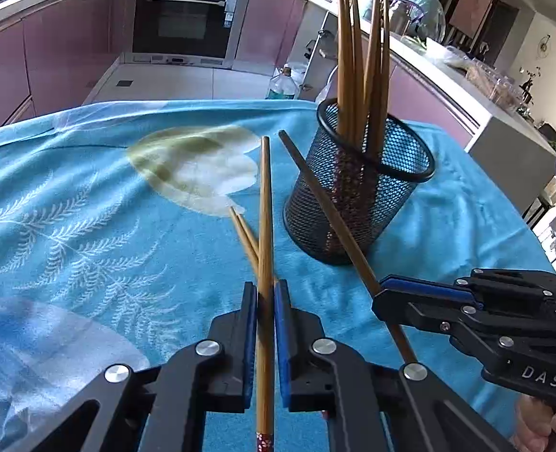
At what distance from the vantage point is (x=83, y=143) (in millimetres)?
223

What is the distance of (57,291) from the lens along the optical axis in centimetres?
14.5

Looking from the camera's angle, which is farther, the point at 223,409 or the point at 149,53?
the point at 149,53

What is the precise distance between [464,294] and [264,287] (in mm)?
103

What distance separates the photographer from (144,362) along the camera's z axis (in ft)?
0.46

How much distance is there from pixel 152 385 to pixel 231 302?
0.12 m

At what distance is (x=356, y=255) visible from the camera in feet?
0.50

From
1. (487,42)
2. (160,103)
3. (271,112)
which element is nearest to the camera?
(160,103)

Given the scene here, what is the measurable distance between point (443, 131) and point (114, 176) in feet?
1.87

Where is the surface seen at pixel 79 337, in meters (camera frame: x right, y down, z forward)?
(-0.114, 0.066, 0.134)

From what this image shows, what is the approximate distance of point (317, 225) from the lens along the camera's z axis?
0.21m

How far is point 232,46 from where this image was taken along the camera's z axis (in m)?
1.95

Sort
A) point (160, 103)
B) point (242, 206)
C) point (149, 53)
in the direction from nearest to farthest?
point (242, 206), point (160, 103), point (149, 53)

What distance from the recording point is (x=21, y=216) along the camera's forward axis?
0.527 feet

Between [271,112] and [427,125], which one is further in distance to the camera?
[427,125]

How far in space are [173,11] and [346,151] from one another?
88.23 inches

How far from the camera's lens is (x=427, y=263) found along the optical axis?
25.2cm

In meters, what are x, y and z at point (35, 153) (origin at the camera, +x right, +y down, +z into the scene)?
(-0.222, -0.065, 0.197)

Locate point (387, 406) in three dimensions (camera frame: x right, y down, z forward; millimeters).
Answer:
(30, 48, 64)

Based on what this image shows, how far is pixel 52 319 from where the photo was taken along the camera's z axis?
0.436 ft

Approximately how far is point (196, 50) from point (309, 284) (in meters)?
2.31

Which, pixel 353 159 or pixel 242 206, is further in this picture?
pixel 242 206

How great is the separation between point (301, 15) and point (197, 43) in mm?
827
